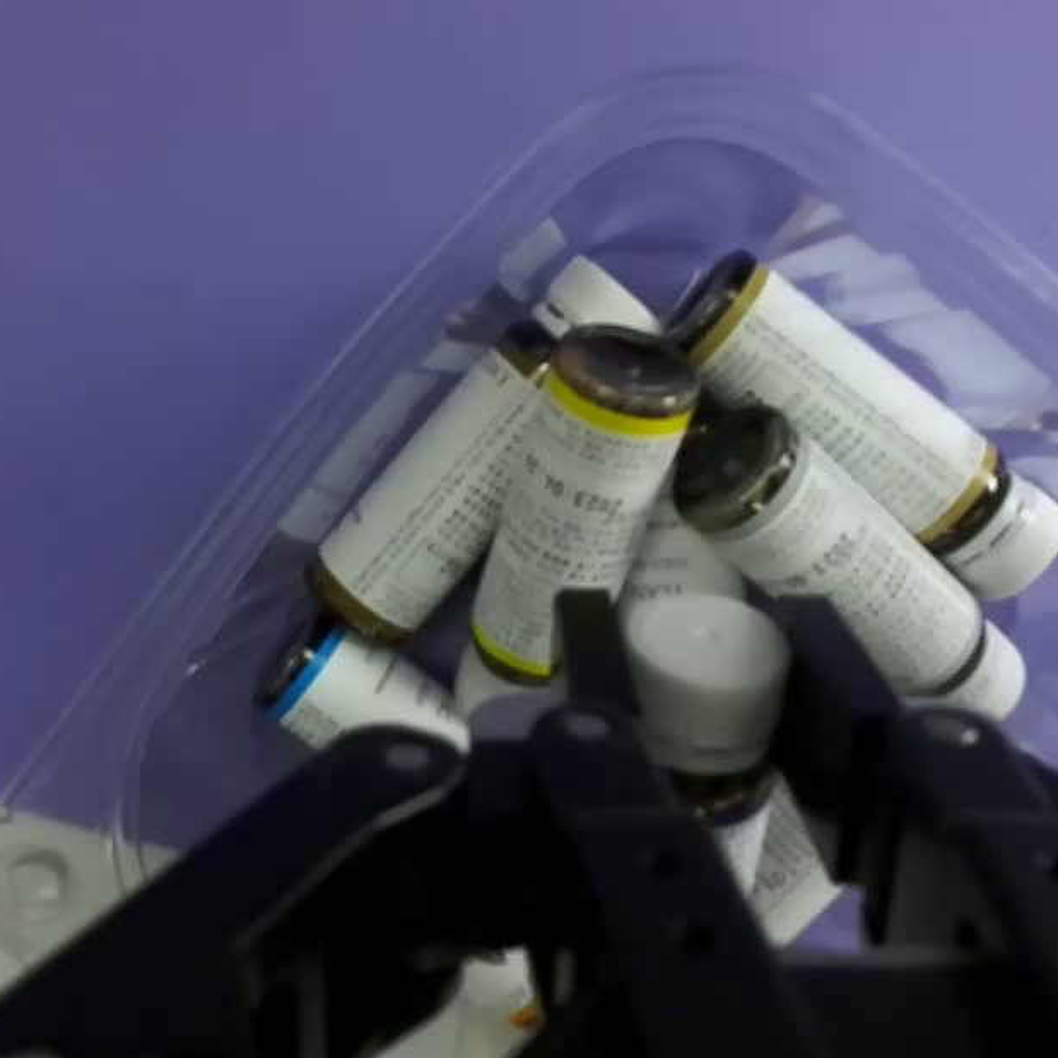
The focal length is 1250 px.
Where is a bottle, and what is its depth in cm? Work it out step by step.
Pixel: (776, 356)
Edge pixels: (689, 290), (1045, 570)
Size in the image = √((1045 - 689)² + (570 - 290)²) = 453 px
True size ≈ 8.1 cm
Distance from the camera = focal length × true size / size in the image = 1250 × 8.1 / 453 = 22.4 cm
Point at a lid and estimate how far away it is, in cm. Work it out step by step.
Pixel: (1010, 549)
Edge pixels: (972, 588), (1051, 498)
Size in the image = √((1051 - 972)² + (588 - 498)²) = 120 px
True size ≈ 2.1 cm
Distance from the camera = focal length × true size / size in the image = 1250 × 2.1 / 120 = 21.9 cm
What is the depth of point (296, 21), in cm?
22.6
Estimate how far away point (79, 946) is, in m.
0.094
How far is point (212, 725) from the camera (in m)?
0.256
